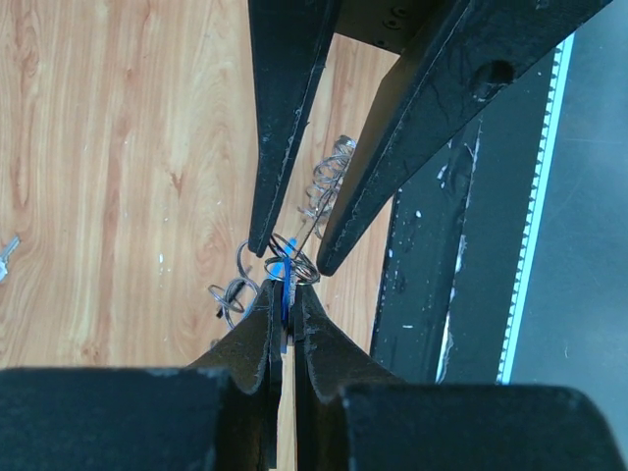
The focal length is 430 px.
Is pixel (x=307, y=331) nearer to the camera than pixel (x=86, y=72), or the other way round? pixel (x=307, y=331)
Say the depth of pixel (x=430, y=251). Round it. 40cm
Estimate depth: pixel (x=355, y=327). Round it. 41cm
What depth does the camera see pixel (x=343, y=347) at? Round it. 9cm
Pixel (x=87, y=62) from pixel (x=430, y=251), distance? Round it. 37cm
